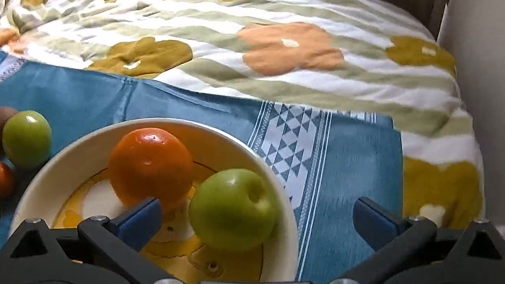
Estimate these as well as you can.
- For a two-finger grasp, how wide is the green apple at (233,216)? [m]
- 0.056 m
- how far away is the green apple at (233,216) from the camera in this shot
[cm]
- 16.8 cm
